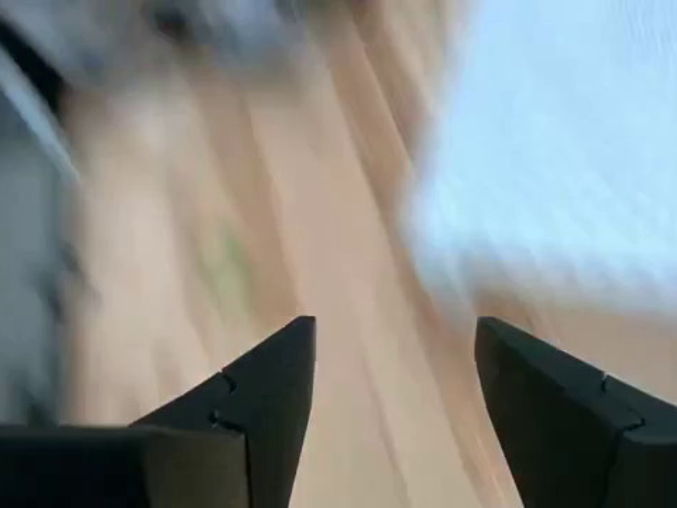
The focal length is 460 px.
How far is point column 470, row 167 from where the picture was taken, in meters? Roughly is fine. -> about 0.24 m
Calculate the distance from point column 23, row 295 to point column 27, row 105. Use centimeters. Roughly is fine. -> about 22 cm
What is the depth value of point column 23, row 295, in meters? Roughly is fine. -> about 0.50 m
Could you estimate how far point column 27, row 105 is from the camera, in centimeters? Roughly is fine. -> about 53 cm
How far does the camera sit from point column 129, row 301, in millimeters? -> about 450 mm
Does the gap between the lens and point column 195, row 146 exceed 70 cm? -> no
